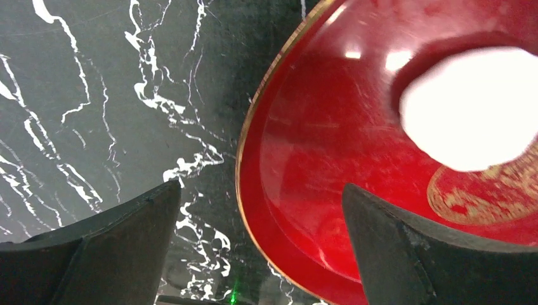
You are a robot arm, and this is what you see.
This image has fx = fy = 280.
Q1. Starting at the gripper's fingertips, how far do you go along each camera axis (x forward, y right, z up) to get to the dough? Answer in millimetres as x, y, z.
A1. (-29, 94, 41)

